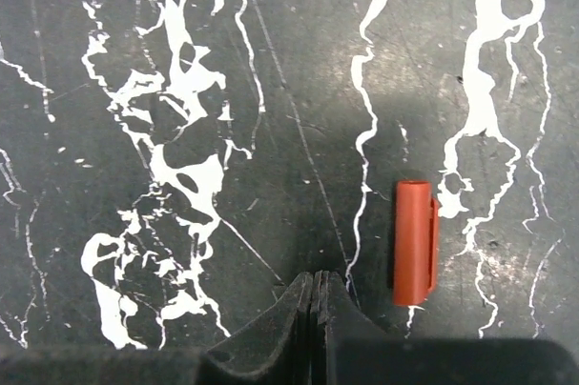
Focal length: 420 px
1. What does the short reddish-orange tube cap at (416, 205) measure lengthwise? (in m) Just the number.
0.041
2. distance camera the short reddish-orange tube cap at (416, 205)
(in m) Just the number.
0.133
